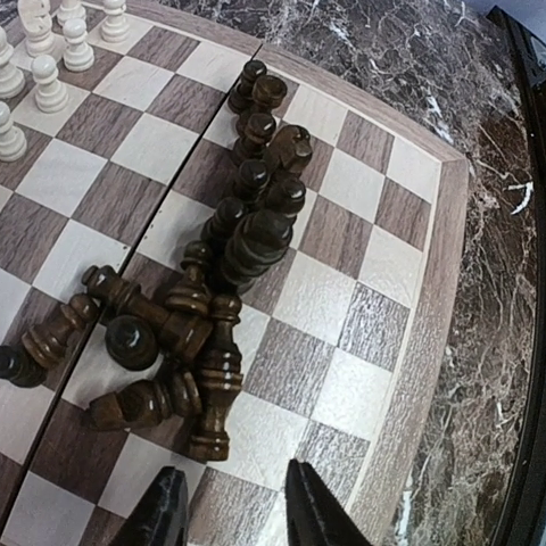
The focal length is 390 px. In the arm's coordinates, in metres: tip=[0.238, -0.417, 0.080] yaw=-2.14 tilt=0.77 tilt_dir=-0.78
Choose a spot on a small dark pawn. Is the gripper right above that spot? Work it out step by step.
Small dark pawn: at (11, 364)
Going straight down, the gripper lands at: (219, 464)
Offset right in the image ≈ -0.067 m
Offset up in the image ≈ 0.030 m
Image right, in the arm's axes = (cos(yaw), sin(yaw)) = (cos(-2.14), sin(-2.14)) = (-0.539, -0.842)
Image up, in the arm's axes = (-sin(yaw), cos(yaw)) = (0.842, -0.539)
Move = offset right × image right + offset up × image up = -0.067 × (-0.539, -0.842) + 0.030 × (0.842, -0.539) = (0.061, 0.040) m
Target = tip + move = (0.238, -0.417) + (0.061, 0.040) = (0.299, -0.377) m
Distance to move = √(0.061² + 0.040²) = 0.073 m
Lined up (within 0.02 m)? 0.073 ≥ 0.02, so no
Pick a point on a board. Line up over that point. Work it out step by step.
Board: at (342, 330)
Going straight down, the gripper lands at: (219, 464)
Offset right in the image ≈ 0.052 m
Offset up in the image ≈ 0.049 m
Image right, in the arm's axes = (cos(yaw), sin(yaw)) = (cos(-2.14), sin(-2.14)) = (-0.539, -0.842)
Image up, in the arm's axes = (-sin(yaw), cos(yaw)) = (0.842, -0.539)
Move = offset right × image right + offset up × image up = 0.052 × (-0.539, -0.842) + 0.049 × (0.842, -0.539) = (0.013, -0.070) m
Target = tip + move = (0.238, -0.417) + (0.013, -0.070) = (0.251, -0.487) m
Distance to move = √(0.013² + (-0.070)²) = 0.071 m
Lined up to begin with (within 0.02 m)? 0.071 ≥ 0.02, so no
